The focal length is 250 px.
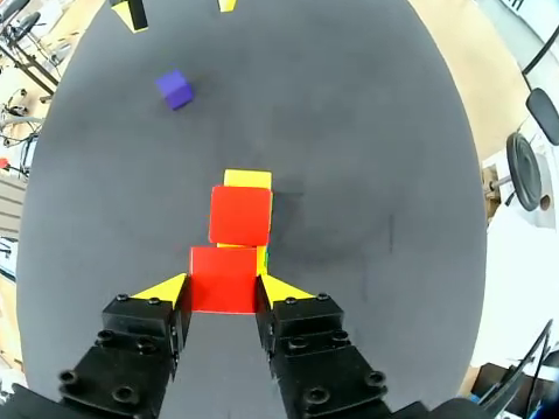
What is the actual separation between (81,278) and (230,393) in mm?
218

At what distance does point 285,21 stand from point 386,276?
36.6 centimetres

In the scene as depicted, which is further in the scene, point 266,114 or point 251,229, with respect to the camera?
point 266,114

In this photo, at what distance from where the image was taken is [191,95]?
0.252 metres

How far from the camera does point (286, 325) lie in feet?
0.230

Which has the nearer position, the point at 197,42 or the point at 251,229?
the point at 251,229

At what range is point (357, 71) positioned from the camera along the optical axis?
0.926 ft

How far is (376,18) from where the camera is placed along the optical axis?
12.22 inches

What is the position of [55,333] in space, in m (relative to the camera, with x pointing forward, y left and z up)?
(0.194, 0.281, -0.180)

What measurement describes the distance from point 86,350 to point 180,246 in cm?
19.6

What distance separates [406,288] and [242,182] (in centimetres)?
21.8

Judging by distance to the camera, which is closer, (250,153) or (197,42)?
(250,153)

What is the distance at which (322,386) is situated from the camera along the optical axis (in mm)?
52

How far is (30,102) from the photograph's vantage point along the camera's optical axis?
3.176ft

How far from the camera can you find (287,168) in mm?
253

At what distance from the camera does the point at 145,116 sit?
0.252m

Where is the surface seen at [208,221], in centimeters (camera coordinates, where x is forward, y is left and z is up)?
(23.8, 7.0, -1.2)

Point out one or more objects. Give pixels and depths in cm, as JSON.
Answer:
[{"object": "red cube", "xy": [223, 277], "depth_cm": 10.3}]
